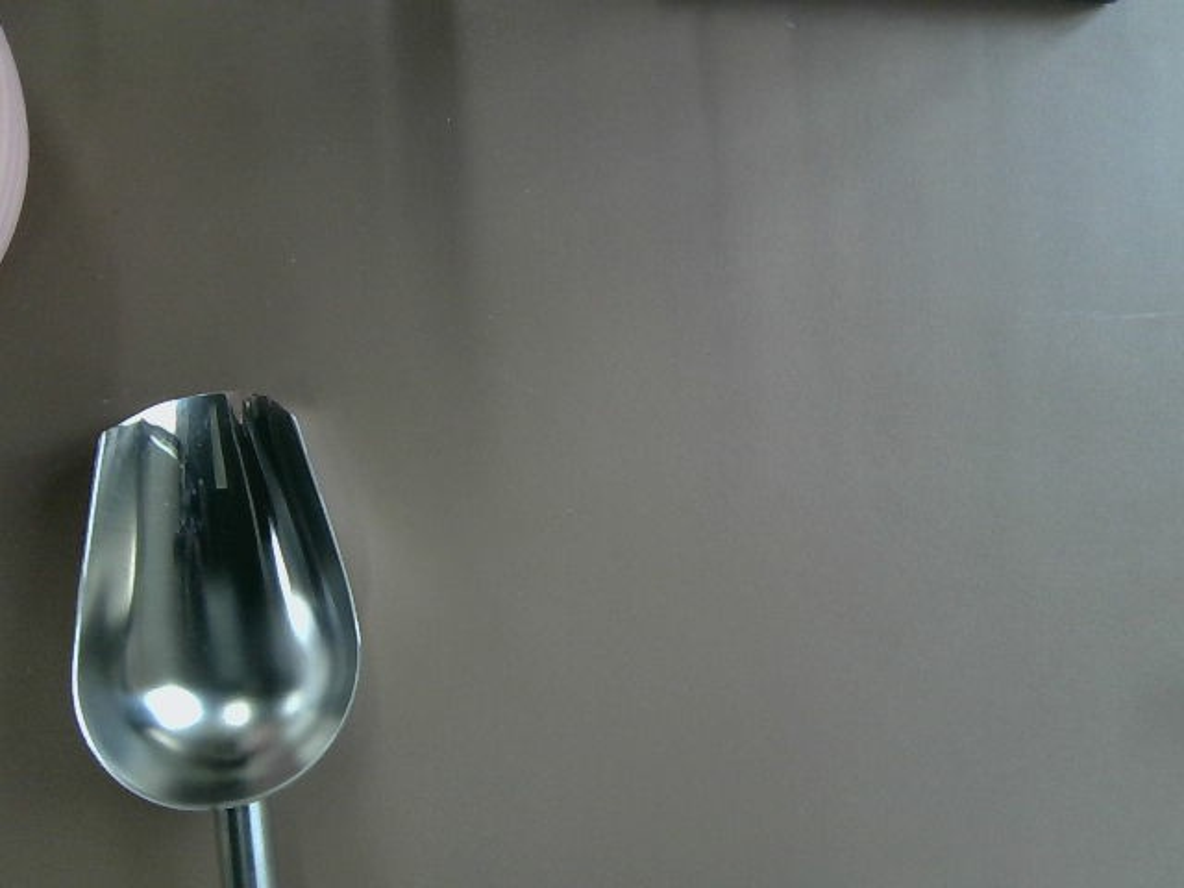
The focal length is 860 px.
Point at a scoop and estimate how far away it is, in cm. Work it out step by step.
Location: (215, 592)
Endpoints: (216, 394), (216, 811)
Apparent size = 811 - 394 = 417 px
Real size ≈ 14.9 cm
Depth = focal length * real size / apparent size = 860 * 14.9 / 417 = 30.7 cm
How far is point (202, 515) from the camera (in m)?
0.314
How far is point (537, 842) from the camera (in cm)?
35.7
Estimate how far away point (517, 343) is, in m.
0.349
